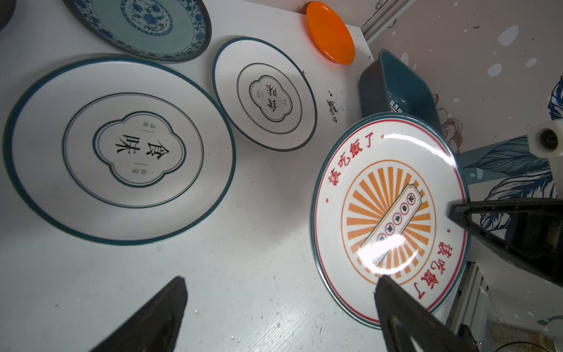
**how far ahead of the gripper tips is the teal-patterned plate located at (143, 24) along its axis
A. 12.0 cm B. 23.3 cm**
B. 23.3 cm

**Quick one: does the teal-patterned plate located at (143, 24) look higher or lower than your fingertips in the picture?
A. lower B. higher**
B. higher

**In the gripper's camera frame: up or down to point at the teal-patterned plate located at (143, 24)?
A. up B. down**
A. up

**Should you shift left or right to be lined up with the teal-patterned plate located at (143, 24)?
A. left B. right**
A. left

